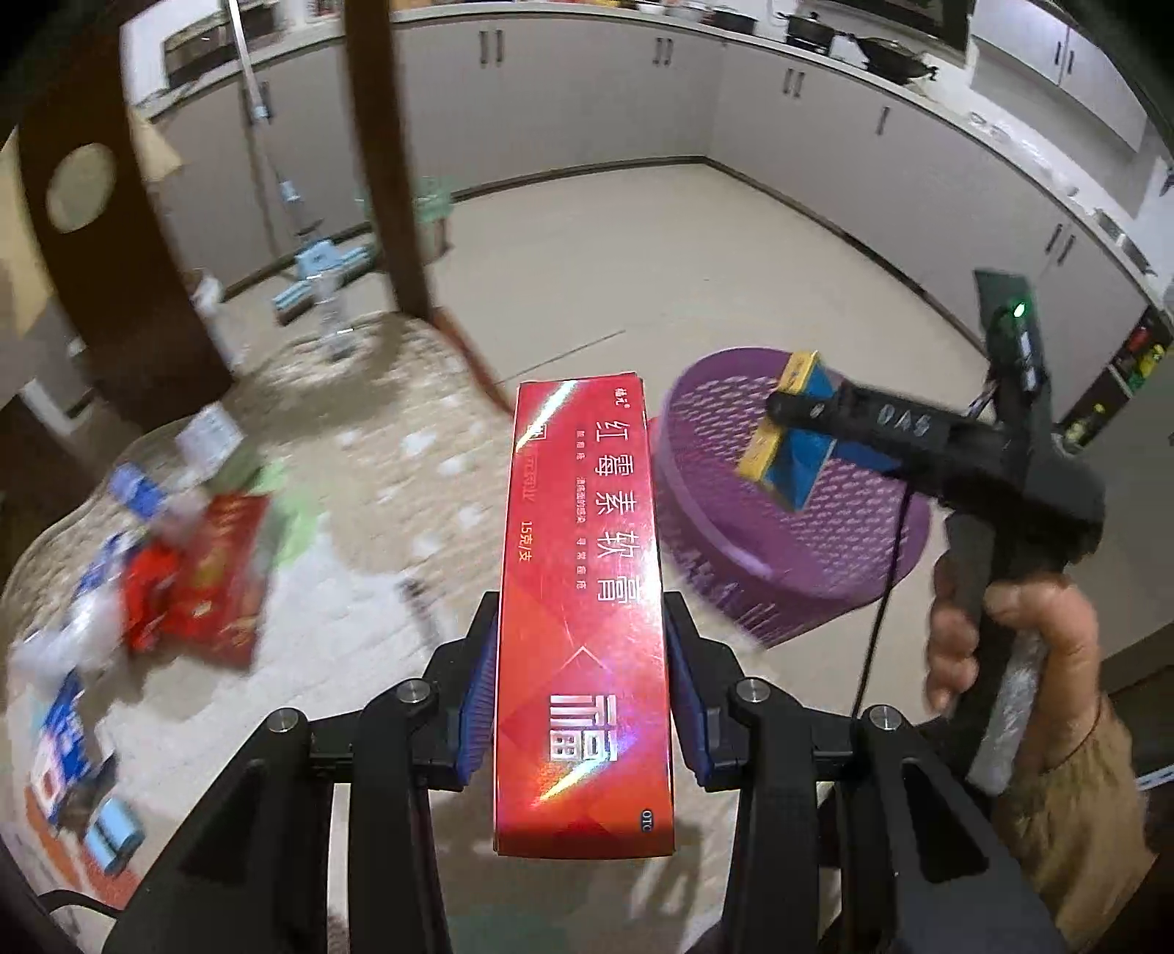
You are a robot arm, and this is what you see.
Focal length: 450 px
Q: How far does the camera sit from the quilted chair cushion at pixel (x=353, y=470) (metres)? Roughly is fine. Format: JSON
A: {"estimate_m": 0.25}
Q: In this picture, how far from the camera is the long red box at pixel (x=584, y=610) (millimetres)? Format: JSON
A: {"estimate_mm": 106}
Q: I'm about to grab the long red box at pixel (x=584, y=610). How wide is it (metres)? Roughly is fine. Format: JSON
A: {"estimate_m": 0.04}
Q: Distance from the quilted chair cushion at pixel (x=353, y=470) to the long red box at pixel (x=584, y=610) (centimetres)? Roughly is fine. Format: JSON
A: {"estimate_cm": 20}
